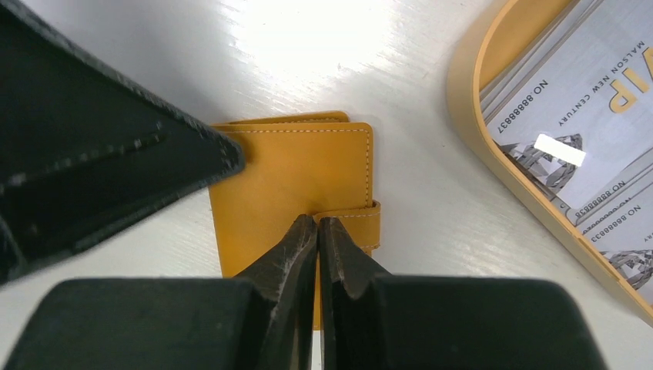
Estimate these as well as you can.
depth of the spot at pixel <368, 303>: 4 centimeters
farther target (the spot at pixel <126, 193>, the spot at pixel <182, 37>): The spot at pixel <182, 37>
the spot at pixel <359, 276> camera depth: 8 centimeters
the spot at pixel <206, 55> camera range: 16 centimeters
Euclidean distance the spot at pixel <182, 37> to the spot at pixel <538, 49>: 15 centimeters
